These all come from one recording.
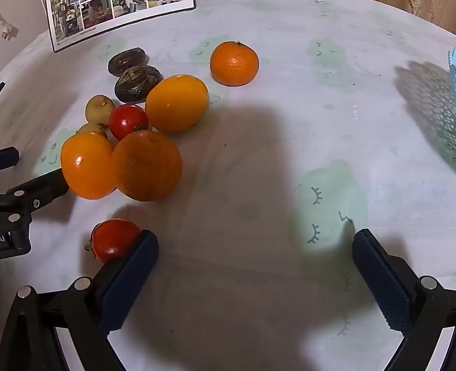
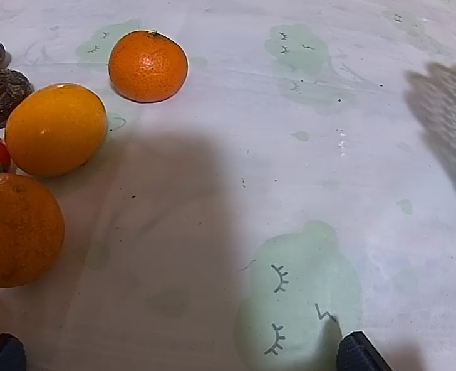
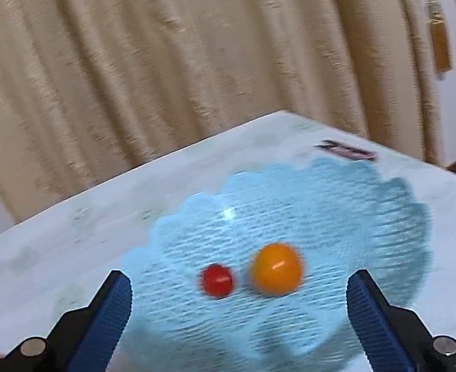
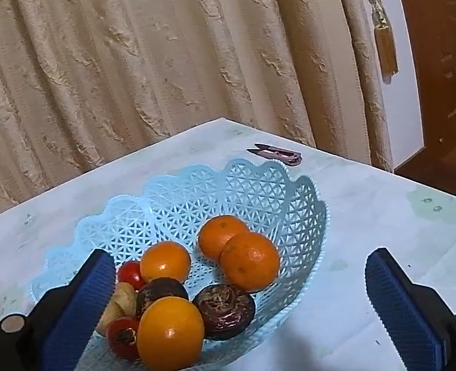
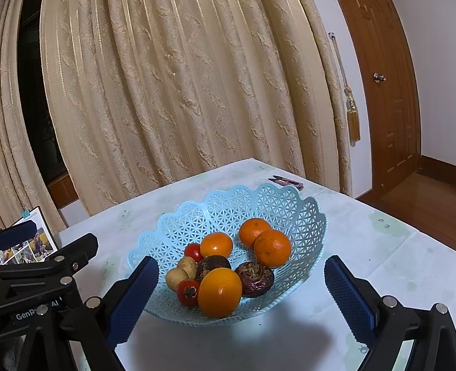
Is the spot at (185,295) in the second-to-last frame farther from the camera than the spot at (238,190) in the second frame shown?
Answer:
yes
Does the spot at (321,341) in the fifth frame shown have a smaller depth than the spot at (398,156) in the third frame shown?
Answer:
yes
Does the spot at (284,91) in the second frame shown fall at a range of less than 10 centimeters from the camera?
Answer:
no
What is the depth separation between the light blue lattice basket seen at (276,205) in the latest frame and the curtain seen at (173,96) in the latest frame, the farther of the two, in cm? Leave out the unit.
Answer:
43.6
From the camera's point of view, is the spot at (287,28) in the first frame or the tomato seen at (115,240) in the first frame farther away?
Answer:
spot at (287,28) in the first frame
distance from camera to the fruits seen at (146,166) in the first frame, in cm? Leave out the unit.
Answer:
11.1
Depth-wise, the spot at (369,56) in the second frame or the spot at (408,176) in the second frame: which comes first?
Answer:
spot at (408,176) in the second frame
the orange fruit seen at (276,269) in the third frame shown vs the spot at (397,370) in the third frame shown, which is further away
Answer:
orange fruit seen at (276,269) in the third frame shown
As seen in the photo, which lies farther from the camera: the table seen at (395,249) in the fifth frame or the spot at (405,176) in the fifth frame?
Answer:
spot at (405,176) in the fifth frame
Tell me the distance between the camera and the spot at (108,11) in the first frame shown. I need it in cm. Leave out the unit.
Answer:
30.2
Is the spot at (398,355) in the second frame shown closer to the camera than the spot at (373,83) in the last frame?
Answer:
yes
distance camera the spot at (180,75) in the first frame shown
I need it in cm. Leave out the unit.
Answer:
14.6
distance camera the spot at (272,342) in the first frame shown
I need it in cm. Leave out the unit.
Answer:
9.0
